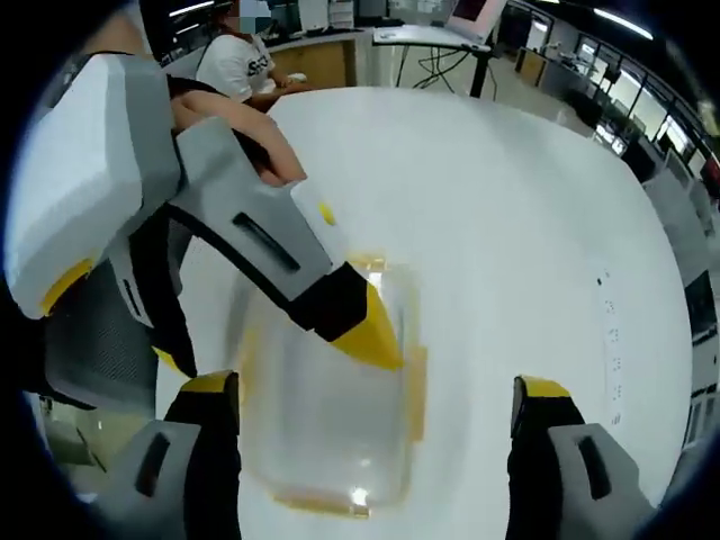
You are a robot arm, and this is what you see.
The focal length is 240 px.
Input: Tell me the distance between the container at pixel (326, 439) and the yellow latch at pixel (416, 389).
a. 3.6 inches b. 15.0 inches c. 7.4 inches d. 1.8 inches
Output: a
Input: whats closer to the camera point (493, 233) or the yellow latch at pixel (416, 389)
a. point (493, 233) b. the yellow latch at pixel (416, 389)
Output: b
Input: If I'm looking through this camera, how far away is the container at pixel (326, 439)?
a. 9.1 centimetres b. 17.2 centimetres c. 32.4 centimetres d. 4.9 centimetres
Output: b
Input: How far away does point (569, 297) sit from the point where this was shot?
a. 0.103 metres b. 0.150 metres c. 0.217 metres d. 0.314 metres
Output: c
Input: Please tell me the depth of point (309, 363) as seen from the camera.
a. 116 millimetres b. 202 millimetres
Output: b
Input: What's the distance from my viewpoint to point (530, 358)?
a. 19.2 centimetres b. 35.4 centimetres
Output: a
